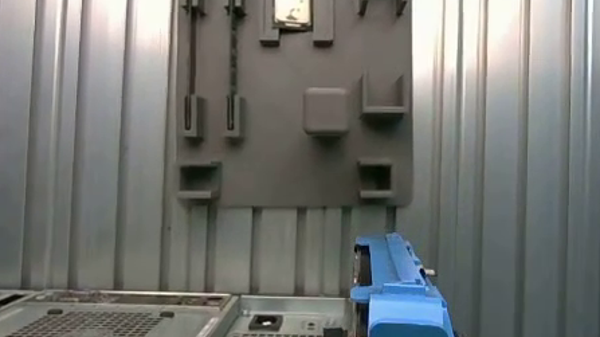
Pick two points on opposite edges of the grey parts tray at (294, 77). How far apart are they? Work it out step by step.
Physical span ~ 20.2 cm
Opposite edges: (177, 84), (411, 84)
Span in the image = 411 - 177 = 234 px
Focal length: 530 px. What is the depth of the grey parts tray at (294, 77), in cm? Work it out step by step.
Depth = focal length * physical span / span in the image = 530 * 20.2 / 234 = 45.8 cm
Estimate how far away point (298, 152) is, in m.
0.465
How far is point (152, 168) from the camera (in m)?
0.465
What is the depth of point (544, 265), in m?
0.479
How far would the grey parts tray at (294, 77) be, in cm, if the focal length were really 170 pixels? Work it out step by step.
Depth = focal length * physical span / span in the image = 170 * 20.2 / 234 = 14.7 cm
